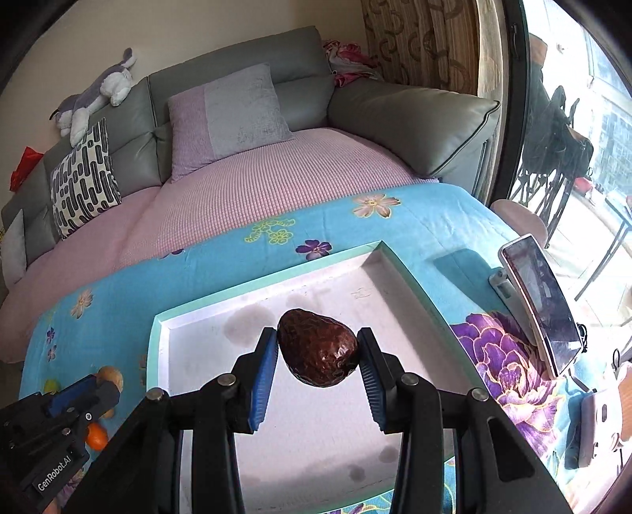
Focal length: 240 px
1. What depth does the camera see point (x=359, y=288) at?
26.9 cm.
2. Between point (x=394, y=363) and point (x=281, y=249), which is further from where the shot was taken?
Point (x=281, y=249).
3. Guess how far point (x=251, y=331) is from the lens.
25.0 cm.
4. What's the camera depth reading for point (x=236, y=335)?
24.9 cm.
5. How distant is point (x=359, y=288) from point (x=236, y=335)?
14.6 cm.
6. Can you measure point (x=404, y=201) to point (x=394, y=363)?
35.0 cm.
